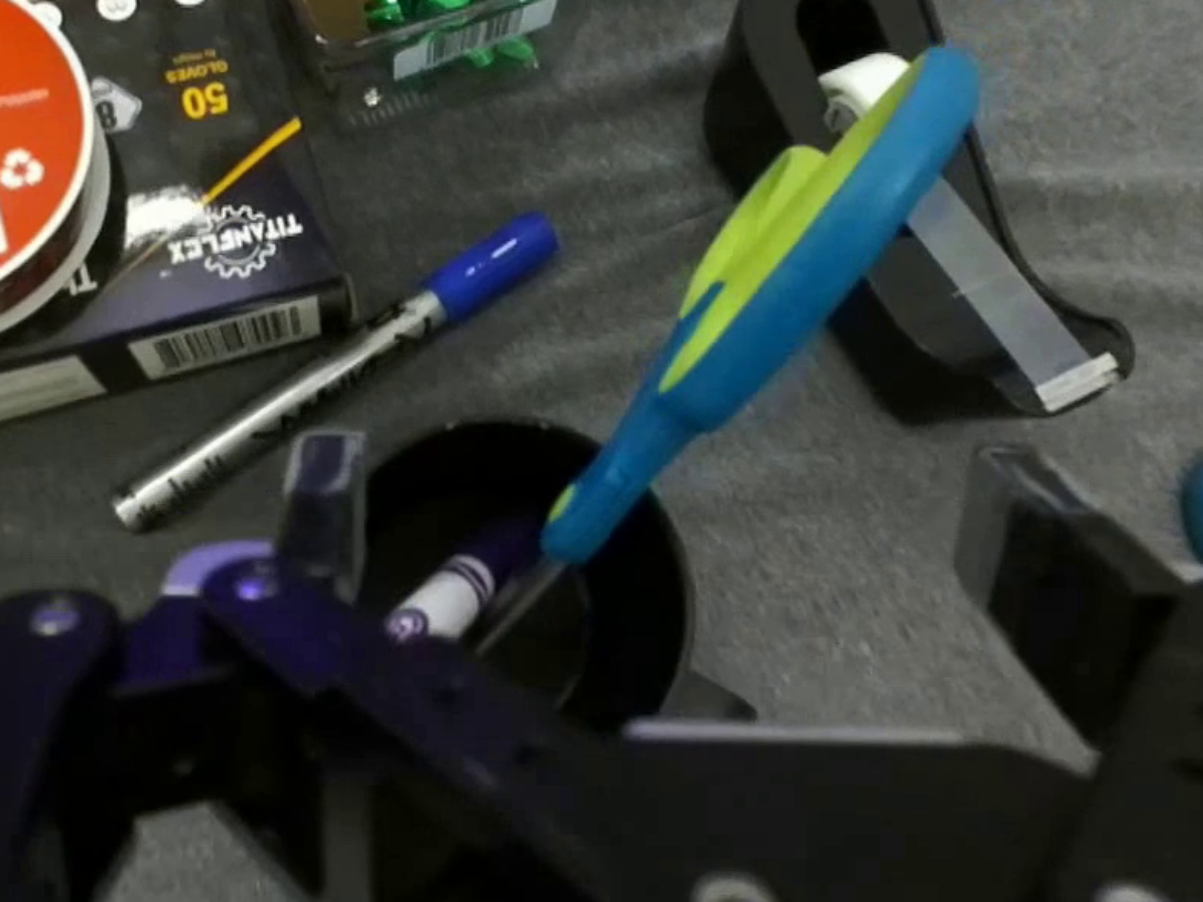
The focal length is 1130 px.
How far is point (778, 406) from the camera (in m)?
0.368
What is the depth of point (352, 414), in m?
0.353
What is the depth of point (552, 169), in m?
0.385
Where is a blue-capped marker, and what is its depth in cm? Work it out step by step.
Position in the image: (486, 272)
Edge pixels: (118, 516), (551, 227)
Apparent size = √((551 − 118)² + (516 − 227)²) = 521 px
Actual size ≈ 15.9 cm
Distance from the camera = focal length × actual size ÷ apparent size = 1130 × 15.9 ÷ 521 = 34.5 cm
